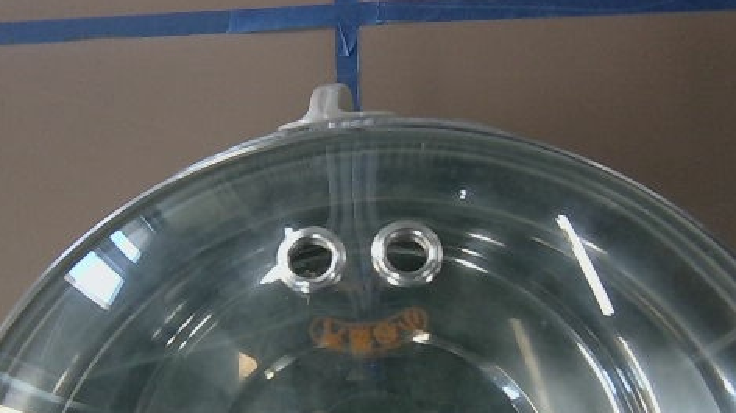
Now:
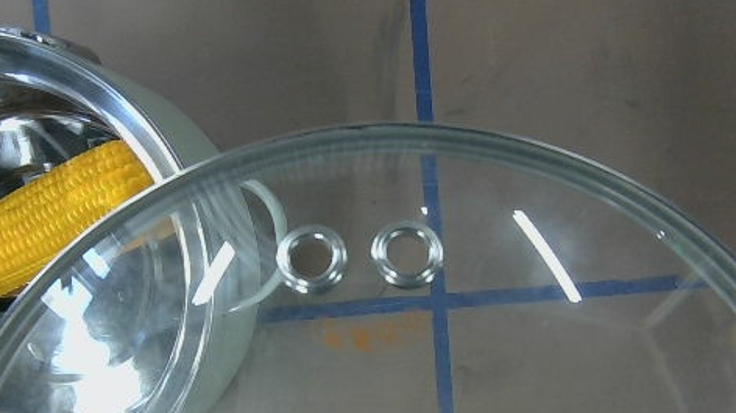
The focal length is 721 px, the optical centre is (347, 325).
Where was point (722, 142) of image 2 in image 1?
out of view
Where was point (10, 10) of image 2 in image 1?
[305, 78]
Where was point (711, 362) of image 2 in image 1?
out of view
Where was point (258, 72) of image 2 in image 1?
[672, 192]
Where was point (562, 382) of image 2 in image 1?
out of view
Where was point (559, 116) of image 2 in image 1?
out of view
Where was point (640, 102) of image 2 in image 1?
out of view
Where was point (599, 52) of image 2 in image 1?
out of view
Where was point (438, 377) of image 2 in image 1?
out of view
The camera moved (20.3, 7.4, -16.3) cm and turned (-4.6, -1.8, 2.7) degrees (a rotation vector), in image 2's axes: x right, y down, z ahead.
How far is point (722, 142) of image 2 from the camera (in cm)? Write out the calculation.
Match in image 1: out of view, so can't triangulate
Depth ≈ 45.2 cm
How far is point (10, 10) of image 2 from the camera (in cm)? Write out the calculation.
Match in image 1: (305, 78)
Lens distortion: small
With the camera's turn undone = (305, 78) rotated by (4.6, 1.8, -2.7) degrees = (313, 14)
Parallax in x = 313 - 10 = 303 px
Pixels from centre = 313 - 347 = -34 px
Depth = (focal length * move right - pixels from centre * move ahead) / parallax = (721 * 20.3 - (-34) * (-16.3)) / 303 = (14636.3 - 554.2) / 303 = 14082.1 / 303 = 46.5 cm
